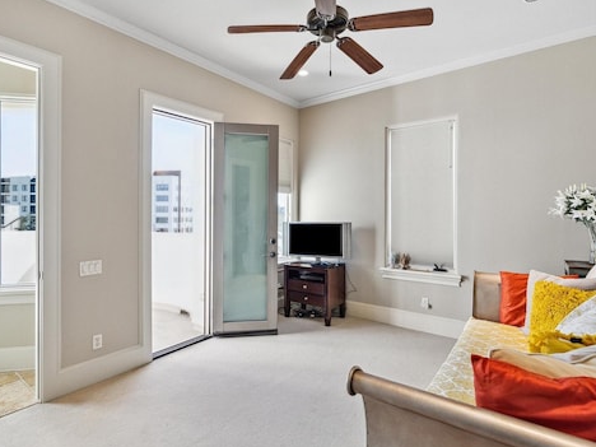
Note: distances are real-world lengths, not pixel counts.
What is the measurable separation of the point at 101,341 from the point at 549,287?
130 inches

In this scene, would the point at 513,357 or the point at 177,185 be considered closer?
the point at 513,357

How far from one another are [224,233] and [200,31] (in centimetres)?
203

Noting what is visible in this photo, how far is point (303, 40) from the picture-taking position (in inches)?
133

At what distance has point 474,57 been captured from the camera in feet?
12.2

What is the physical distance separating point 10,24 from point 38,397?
8.50ft

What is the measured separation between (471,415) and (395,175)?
382 cm

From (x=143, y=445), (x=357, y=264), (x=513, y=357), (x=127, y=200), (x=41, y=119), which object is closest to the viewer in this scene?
(x=513, y=357)

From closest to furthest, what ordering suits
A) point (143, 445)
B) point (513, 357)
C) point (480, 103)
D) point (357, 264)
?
point (513, 357)
point (143, 445)
point (480, 103)
point (357, 264)

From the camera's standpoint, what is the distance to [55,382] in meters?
2.54

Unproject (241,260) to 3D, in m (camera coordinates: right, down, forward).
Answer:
(-0.66, 0.43, 4.09)

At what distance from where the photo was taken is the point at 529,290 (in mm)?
2627

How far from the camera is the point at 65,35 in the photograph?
265 centimetres

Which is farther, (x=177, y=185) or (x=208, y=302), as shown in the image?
(x=177, y=185)

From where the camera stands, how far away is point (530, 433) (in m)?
0.81

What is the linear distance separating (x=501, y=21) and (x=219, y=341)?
3.99m

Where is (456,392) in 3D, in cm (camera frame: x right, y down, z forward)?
(74, 80, 167)

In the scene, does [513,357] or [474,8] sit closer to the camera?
[513,357]

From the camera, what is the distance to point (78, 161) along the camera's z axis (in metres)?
2.70

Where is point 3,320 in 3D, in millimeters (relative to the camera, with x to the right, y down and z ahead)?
(-2578, 847, 3023)

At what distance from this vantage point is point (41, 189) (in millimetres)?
2493

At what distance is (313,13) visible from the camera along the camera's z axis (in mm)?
2365

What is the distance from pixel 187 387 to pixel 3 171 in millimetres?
2527
